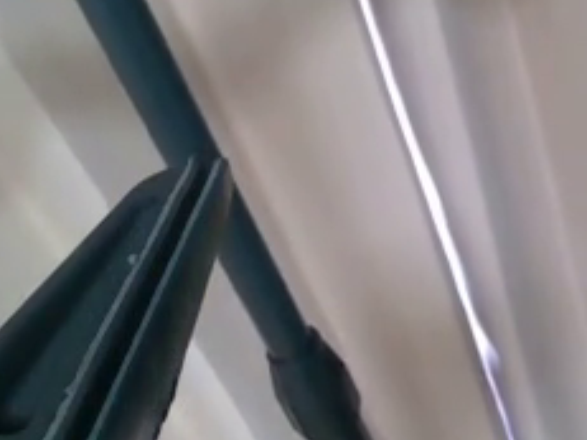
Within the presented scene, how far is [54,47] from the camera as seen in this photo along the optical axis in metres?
0.500

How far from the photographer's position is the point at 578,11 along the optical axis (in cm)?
51.7

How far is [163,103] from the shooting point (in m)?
0.290

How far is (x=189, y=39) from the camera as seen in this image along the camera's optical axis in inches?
20.09

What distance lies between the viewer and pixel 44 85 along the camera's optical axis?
0.512 meters

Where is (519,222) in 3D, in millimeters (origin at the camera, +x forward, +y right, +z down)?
(617, 173, 1)

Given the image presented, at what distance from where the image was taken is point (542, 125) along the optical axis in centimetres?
56.7

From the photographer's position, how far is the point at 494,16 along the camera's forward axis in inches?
20.24

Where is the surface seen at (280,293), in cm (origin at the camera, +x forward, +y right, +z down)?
(34.9, -0.4, 3.0)

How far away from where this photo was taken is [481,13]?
0.514m

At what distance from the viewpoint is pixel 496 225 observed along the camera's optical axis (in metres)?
0.616

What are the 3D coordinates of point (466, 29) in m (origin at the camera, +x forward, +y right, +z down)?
(0.519, 0.111, -0.123)
